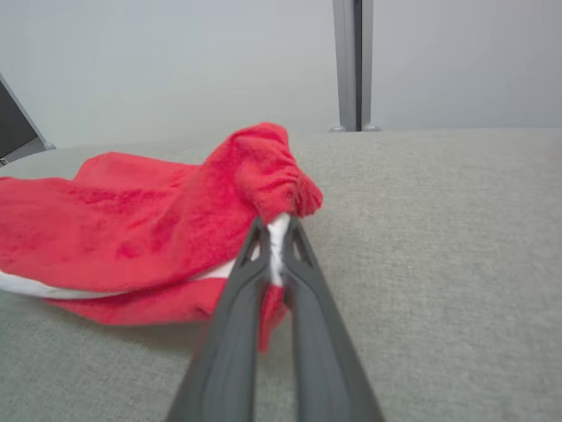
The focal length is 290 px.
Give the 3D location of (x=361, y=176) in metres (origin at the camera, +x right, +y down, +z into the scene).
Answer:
(0.070, -0.030, 0.248)

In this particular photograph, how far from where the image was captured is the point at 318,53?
0.545 metres

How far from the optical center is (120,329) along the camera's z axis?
6.61 inches

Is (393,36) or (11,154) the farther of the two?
(11,154)

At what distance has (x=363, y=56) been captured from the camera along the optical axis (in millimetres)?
529

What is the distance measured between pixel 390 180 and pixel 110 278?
0.211 metres

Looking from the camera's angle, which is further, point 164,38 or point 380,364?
point 164,38

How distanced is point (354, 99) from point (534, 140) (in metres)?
0.374

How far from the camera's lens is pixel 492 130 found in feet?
0.997

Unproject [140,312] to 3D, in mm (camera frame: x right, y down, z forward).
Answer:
(-73, 53, 149)

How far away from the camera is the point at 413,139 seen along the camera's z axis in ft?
0.982

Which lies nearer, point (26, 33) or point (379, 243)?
point (379, 243)

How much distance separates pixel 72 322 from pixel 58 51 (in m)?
0.846

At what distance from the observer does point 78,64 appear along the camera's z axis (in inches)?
28.36

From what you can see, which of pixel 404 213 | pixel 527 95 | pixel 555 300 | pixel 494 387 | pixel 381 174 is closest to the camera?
pixel 494 387

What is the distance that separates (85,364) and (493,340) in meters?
0.209

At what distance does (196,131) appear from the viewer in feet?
2.447

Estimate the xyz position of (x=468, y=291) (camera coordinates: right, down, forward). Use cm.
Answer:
(9.9, 4.2, 15.0)

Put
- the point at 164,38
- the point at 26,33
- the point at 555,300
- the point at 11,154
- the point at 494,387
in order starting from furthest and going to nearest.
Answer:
1. the point at 11,154
2. the point at 26,33
3. the point at 164,38
4. the point at 555,300
5. the point at 494,387

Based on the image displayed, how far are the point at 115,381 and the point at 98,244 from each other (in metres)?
0.083

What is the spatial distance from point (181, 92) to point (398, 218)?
65.2 centimetres

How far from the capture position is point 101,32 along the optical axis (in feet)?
2.114

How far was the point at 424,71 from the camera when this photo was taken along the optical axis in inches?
20.13
